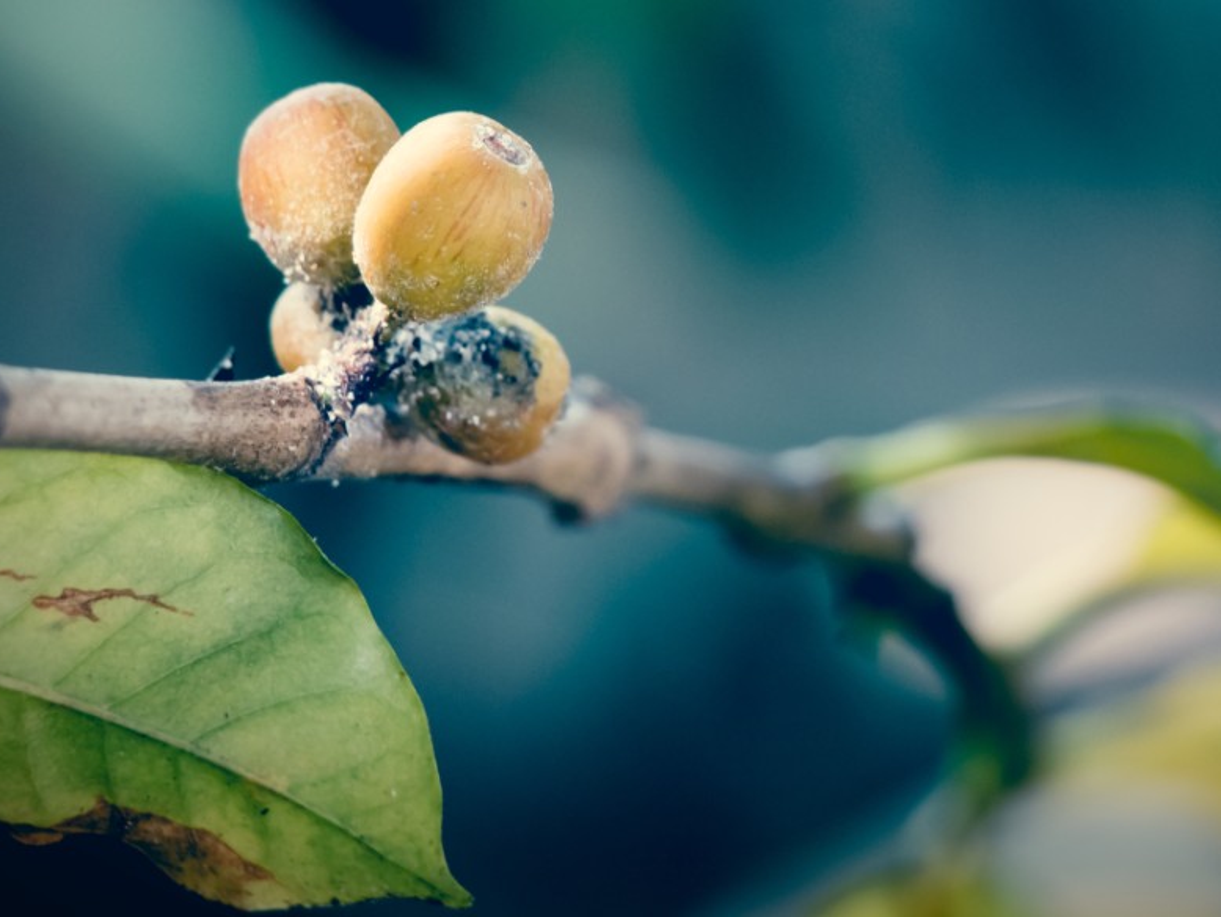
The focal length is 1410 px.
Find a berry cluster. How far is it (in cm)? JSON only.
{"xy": [408, 259], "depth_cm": 9.0}
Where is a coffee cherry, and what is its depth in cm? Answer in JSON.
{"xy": [452, 217], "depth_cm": 8.9}
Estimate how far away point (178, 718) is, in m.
0.091
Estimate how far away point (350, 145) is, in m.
0.097
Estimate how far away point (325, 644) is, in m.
0.090
